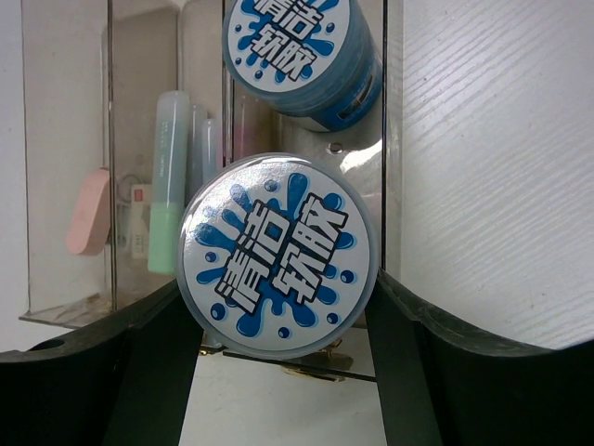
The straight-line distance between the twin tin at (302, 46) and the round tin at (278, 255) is 9.7 cm.
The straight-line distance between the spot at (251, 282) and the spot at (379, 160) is 13.3 cm.
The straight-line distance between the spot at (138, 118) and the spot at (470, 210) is 24.4 cm.
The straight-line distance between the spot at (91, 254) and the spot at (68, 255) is 8.3 cm.
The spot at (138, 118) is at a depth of 28.2 cm.
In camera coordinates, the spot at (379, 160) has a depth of 21.6 cm.
